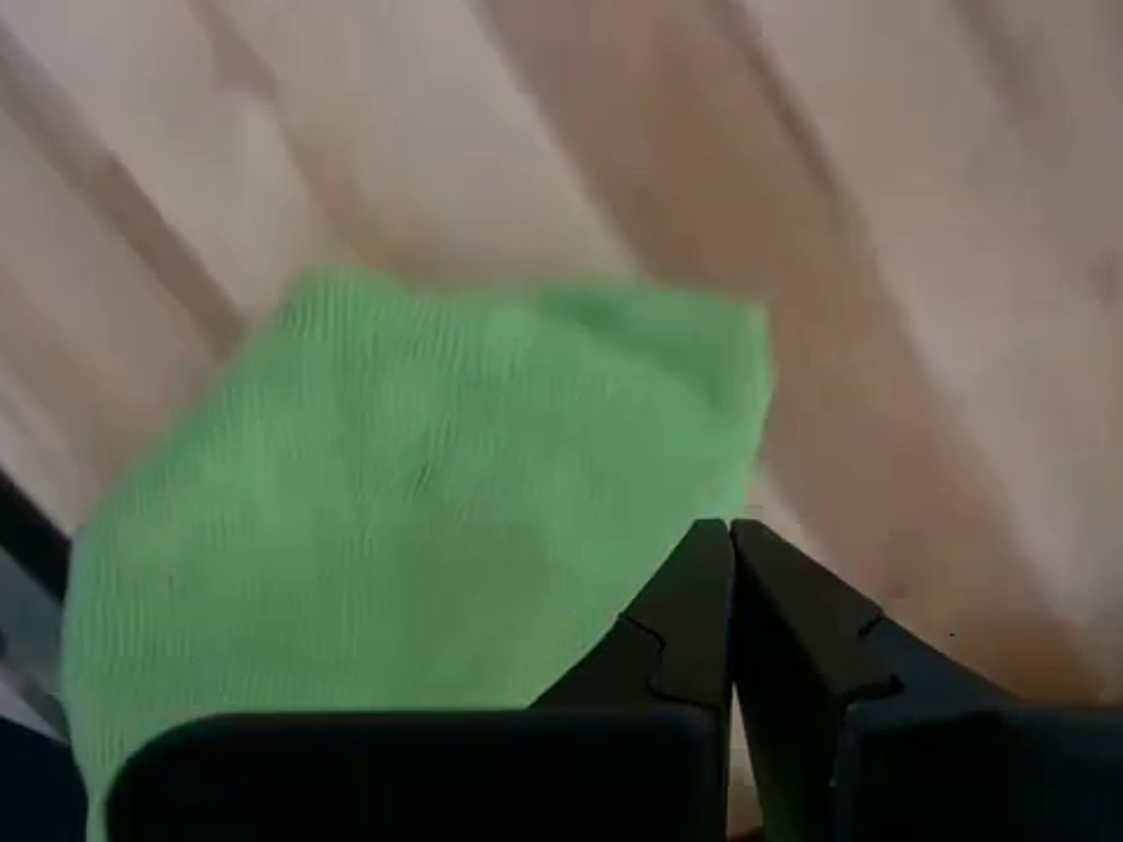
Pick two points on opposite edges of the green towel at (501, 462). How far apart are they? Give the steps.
Real size ≈ 15.9 cm
Edges: (67, 596), (770, 381)
Apparent size = √((770 - 67)² + (596 - 381)²) = 735 px
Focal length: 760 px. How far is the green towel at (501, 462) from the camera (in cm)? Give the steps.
Depth = focal length · real size / apparent size = 760 · 15.9 / 735 = 16.4 cm
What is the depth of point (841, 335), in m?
0.166
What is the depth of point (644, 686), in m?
0.061
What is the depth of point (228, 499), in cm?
15.8
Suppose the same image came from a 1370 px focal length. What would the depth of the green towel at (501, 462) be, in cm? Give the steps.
Depth = focal length · real size / apparent size = 1370 · 15.9 / 735 = 29.6 cm
